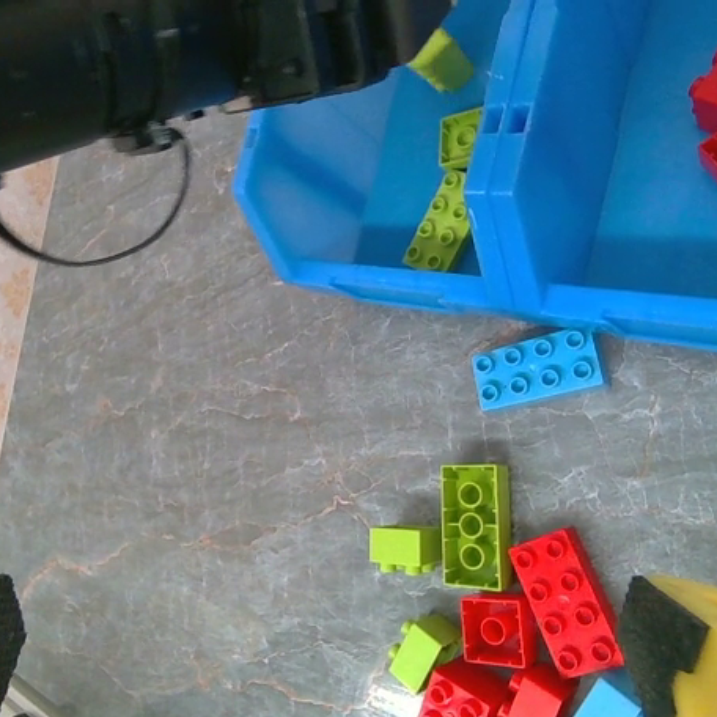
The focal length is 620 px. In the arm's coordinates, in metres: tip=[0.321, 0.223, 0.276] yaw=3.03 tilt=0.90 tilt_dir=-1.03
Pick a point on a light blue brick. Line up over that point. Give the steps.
Light blue brick: at (538, 373)
Spot straight below the gripper: (643, 540)
Offset right in the image ≈ -0.038 m
Offset up in the image ≈ 0.083 m
Image right, in the arm's axes = (cos(yaw), sin(yaw)) = (cos(3.03), sin(3.03)) = (-0.994, 0.111)
Image up, in the arm's axes = (-sin(yaw), cos(yaw)) = (-0.111, -0.994)
Move = offset right × image right + offset up × image up = -0.038 × (-0.994, 0.111) + 0.083 × (-0.111, -0.994) = (0.029, -0.087) m
Target = tip + move = (0.321, 0.223) + (0.029, -0.087) = (0.350, 0.136) m
Length of the move = √(0.029² + (-0.087)²) = 0.092 m
Already lined up (within 0.02 m)? 0.092 ≥ 0.02, so no
